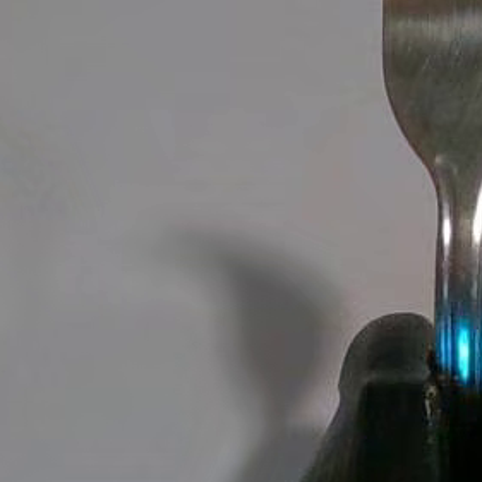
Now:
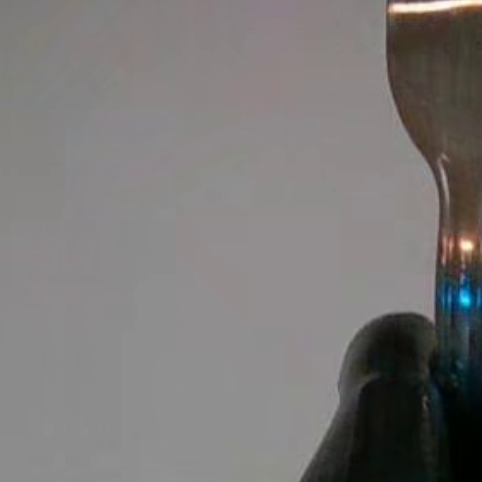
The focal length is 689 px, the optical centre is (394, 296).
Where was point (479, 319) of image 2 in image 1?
moved
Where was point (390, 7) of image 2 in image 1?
moved
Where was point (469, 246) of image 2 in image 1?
moved
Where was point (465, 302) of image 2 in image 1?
moved
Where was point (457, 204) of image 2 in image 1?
moved
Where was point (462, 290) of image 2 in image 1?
moved
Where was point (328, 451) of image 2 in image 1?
on the gripper
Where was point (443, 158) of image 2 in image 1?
moved
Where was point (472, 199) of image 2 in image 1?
moved
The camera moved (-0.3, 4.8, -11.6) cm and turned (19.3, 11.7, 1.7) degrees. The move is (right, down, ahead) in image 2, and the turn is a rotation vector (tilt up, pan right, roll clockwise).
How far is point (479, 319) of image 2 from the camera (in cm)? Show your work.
In image 1: it moved, so can't triangulate
Depth ≈ 8.4 cm
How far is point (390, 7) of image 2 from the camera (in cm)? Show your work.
In image 1: it moved, so can't triangulate
Depth ≈ 9.5 cm
